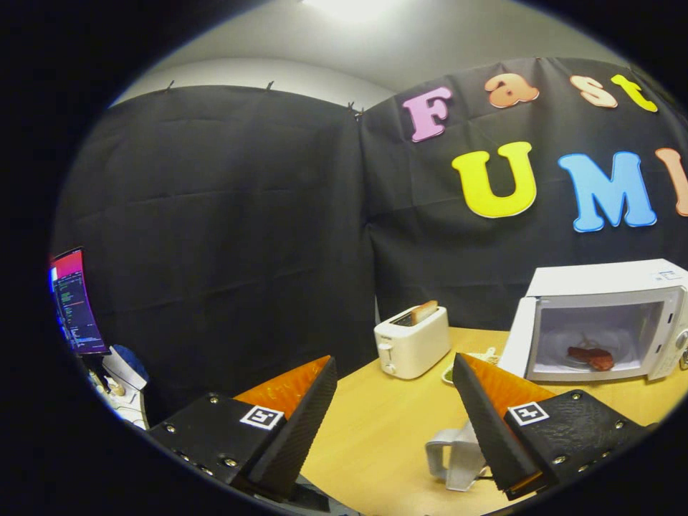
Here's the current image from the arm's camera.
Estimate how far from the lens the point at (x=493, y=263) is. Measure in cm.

About 68.8 centimeters

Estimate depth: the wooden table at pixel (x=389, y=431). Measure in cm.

About 31.5 centimeters

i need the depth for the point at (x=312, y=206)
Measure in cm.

About 88.8 centimeters

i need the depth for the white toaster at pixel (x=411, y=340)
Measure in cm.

About 46.0 centimeters

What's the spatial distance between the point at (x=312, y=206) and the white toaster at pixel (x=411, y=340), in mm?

About 662 millimeters

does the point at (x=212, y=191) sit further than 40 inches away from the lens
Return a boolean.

False

